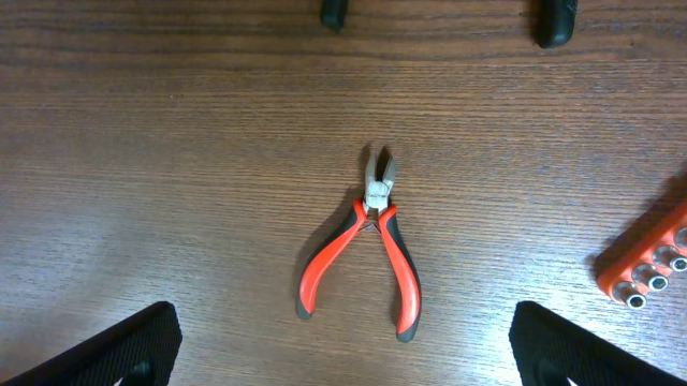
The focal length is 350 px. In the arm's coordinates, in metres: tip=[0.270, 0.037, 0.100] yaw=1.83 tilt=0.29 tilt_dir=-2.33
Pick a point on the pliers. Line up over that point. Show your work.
Pliers: pixel (378, 188)
Going straight down, the gripper lands at: (369, 221)
Offset right in the image ≈ 0.004 m
Offset up in the image ≈ 0.020 m
Image right, in the arm's axes = (cos(yaw), sin(yaw)) = (cos(1.83), sin(1.83)) = (-0.256, 0.967)
Image up, in the arm's axes = (-sin(yaw), cos(yaw)) = (-0.967, -0.256)
Move = offset right · image right + offset up · image up = 0.004 · (-0.256, 0.967) + 0.020 · (-0.967, -0.256) = (-0.020, -0.001) m
Goal = tip + move = (0.270, 0.037) + (-0.020, -0.001) = (0.250, 0.036) m
Length of the move = √((-0.020)² + (-0.001)²) = 0.02002 m
Already lined up (within 0.02 m)? 0.02002 ≥ 0.02, so no
